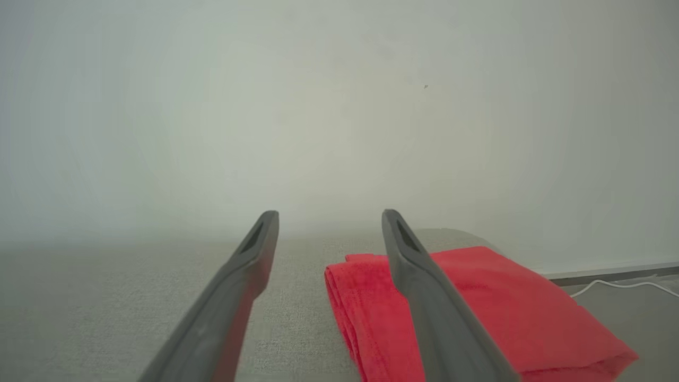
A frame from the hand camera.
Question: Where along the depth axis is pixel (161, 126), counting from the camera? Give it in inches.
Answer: about 17.2 in

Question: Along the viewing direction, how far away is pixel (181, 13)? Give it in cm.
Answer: about 35.7 cm

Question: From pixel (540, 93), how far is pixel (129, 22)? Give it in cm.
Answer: about 65.7 cm

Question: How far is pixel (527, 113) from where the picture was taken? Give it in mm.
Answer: about 444 mm

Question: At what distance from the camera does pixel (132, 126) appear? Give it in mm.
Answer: about 433 mm

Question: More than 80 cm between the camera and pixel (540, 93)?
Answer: no

